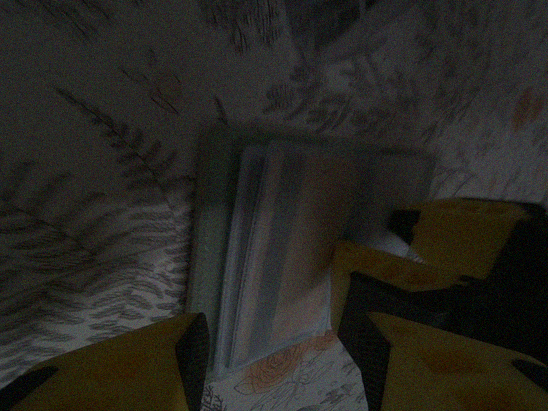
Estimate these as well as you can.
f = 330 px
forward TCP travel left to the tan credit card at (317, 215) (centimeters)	6
